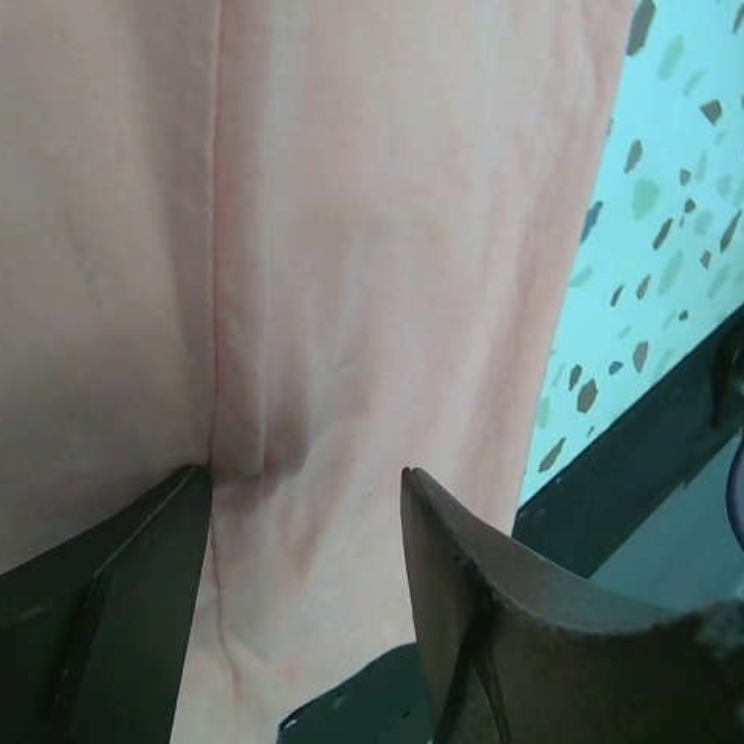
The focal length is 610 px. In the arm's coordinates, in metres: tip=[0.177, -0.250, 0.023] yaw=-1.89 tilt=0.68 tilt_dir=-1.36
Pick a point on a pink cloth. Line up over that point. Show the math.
Pink cloth: at (258, 239)
Going straight down, the gripper lands at: (274, 450)
Error right in the image ≈ -0.001 m
Error up in the image ≈ 0.055 m
Image right, in the arm's axes = (cos(yaw), sin(yaw)) = (cos(-1.89), sin(-1.89)) = (-0.314, -0.949)
Image up, in the arm's axes = (-sin(yaw), cos(yaw)) = (0.949, -0.314)
Move = error right × image right + error up × image up = -0.001 × (-0.314, -0.949) + 0.055 × (0.949, -0.314) = (0.053, -0.016) m
Target = tip + move = (0.177, -0.250) + (0.053, -0.016) = (0.230, -0.266) m
Length of the move = √(0.053² + (-0.016)²) = 0.055 m
Lined up before moving (within 0.02 m)? 0.055 ≥ 0.02, so no
